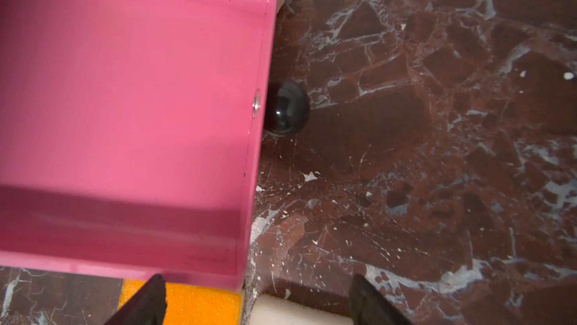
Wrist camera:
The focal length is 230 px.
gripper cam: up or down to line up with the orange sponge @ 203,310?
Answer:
down
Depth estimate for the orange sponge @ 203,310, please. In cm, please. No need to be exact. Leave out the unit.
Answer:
19
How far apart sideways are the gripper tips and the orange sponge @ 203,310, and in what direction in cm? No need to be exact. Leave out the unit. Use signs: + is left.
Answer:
4
